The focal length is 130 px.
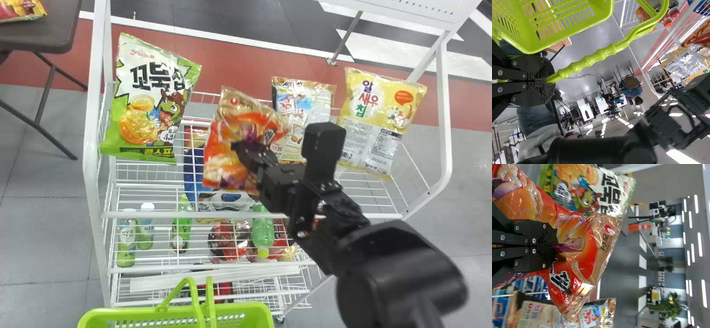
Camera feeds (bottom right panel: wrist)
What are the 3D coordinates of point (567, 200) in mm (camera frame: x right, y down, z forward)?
(-77, -98, 299)

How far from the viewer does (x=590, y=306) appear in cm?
27.6

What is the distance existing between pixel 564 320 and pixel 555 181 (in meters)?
0.28

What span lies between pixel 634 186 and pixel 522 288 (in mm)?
400

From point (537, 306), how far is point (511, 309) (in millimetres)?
54

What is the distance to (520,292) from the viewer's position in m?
0.27

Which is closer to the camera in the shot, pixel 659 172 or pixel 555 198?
pixel 555 198

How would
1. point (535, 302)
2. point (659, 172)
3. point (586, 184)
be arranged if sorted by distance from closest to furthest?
point (535, 302) → point (586, 184) → point (659, 172)

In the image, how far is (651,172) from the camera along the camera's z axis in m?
0.38

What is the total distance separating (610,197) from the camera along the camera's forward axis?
12.97 inches

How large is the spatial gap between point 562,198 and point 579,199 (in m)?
0.04

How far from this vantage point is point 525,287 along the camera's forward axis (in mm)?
339

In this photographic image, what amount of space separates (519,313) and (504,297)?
116mm

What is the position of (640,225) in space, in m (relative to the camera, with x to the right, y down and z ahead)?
(1.109, -0.558, 3.903)

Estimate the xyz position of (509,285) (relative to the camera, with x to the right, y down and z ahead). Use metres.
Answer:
(-0.237, 0.102, 0.340)

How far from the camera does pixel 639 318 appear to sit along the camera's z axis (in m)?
4.97

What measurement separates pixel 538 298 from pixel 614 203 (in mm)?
275

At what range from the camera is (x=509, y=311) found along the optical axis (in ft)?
0.83

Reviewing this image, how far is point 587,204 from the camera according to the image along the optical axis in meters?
0.31

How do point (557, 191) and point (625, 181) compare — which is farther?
point (625, 181)

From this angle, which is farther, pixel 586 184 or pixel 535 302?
pixel 586 184

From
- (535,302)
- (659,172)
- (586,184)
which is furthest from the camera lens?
(659,172)

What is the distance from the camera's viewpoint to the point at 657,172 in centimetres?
37.8
